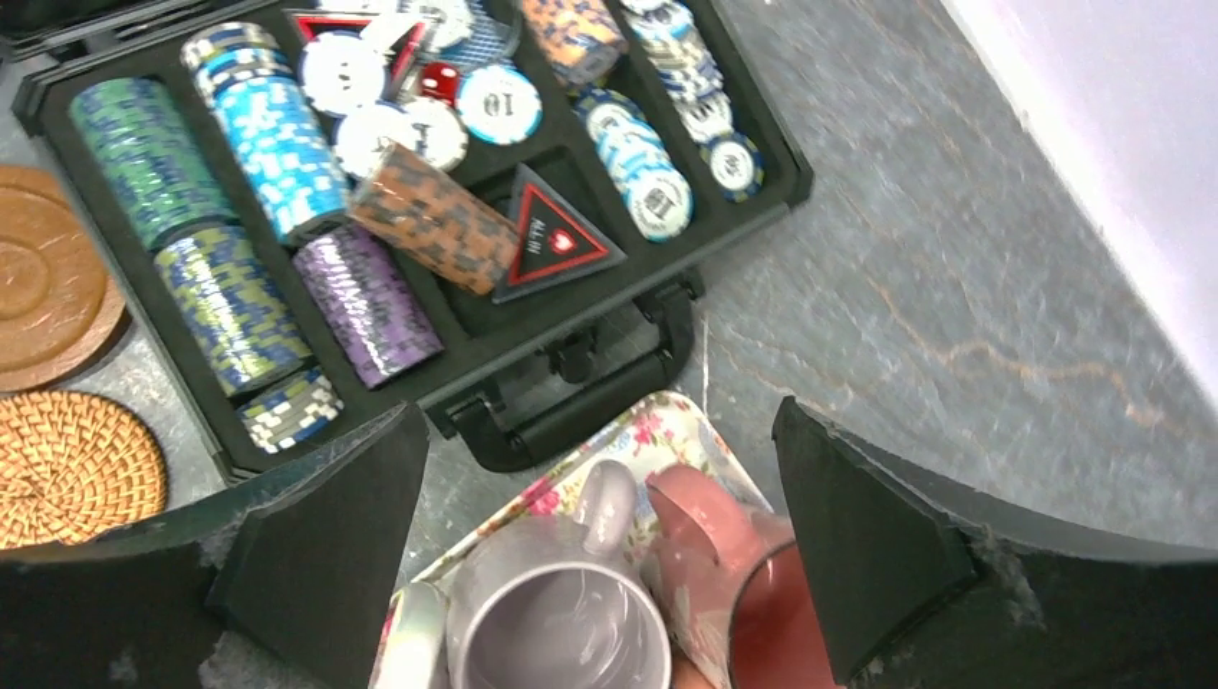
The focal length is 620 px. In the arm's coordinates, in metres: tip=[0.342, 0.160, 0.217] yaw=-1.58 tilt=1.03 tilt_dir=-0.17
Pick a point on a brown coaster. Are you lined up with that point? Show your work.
Brown coaster: pixel (61, 300)
Where the gripper would land if lowered vertically: (511, 420)
Error right in the image: about -0.219 m
Error up in the image: about 0.057 m
Image right, in the arm's axes = (cos(yaw), sin(yaw)) = (cos(-1.58), sin(-1.58)) = (-0.009, -1.000)
Image up, in the arm's axes = (-sin(yaw), cos(yaw)) = (1.000, -0.009)
Move = error right * image right + error up * image up = -0.219 * (-0.009, -1.000) + 0.057 * (1.000, -0.009) = (0.059, 0.218) m
Target = tip + move = (0.342, 0.160) + (0.059, 0.218) = (0.401, 0.378) m
Distance to move = sqrt(0.059^2 + 0.218^2) = 0.226 m
Lined up (within 0.02 m)? 0.226 >= 0.02, so no
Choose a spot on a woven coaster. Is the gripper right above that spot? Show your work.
Woven coaster: pixel (82, 465)
Where the gripper would land if lowered vertically: (511, 420)
Error right in the image: about -0.205 m
Error up in the image: about -0.022 m
Image right, in the arm's axes = (cos(yaw), sin(yaw)) = (cos(-1.58), sin(-1.58)) = (-0.009, -1.000)
Image up, in the arm's axes = (-sin(yaw), cos(yaw)) = (1.000, -0.009)
Move = error right * image right + error up * image up = -0.205 * (-0.009, -1.000) + (-0.022) * (1.000, -0.009) = (-0.020, 0.205) m
Target = tip + move = (0.342, 0.160) + (-0.020, 0.205) = (0.322, 0.365) m
Distance to move = sqrt((-0.020)^2 + 0.205^2) = 0.206 m
Lined up (within 0.02 m)? 0.206 >= 0.02, so no
